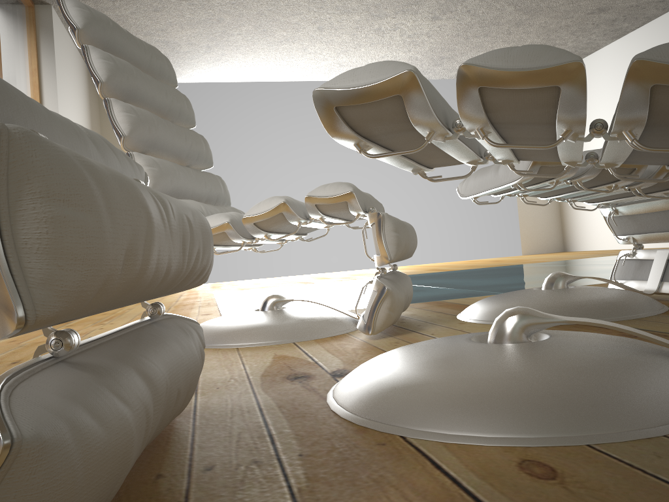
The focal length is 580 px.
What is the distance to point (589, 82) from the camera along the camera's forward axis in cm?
730

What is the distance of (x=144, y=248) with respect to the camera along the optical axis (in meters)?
0.44

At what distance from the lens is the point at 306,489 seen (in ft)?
1.70

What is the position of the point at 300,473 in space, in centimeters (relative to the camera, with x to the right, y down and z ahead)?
(-3, 23, 56)

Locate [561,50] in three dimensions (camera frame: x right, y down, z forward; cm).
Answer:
(23, -18, 58)

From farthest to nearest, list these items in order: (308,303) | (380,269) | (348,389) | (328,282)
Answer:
(328,282) > (308,303) > (380,269) > (348,389)

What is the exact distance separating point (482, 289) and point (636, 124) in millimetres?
2048

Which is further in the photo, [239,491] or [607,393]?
[607,393]

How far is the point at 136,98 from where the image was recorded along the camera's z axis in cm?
168

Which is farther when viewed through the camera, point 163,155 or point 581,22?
point 581,22

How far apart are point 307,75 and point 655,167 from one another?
6110 mm

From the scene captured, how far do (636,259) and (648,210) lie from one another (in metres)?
0.20

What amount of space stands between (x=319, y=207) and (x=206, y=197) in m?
0.54

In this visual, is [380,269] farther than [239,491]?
Yes

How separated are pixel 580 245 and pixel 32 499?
813 cm

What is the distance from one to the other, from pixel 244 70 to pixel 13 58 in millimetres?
2992

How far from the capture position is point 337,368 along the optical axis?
1.06 metres

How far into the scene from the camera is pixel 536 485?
49cm

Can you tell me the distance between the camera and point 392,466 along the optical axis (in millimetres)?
557

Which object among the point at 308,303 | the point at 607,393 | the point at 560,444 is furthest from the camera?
the point at 308,303

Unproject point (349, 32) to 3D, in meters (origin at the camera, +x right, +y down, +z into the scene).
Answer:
(0.15, -2.04, 5.87)

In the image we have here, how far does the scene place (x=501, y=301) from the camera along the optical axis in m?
1.56

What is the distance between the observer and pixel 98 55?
1.54m
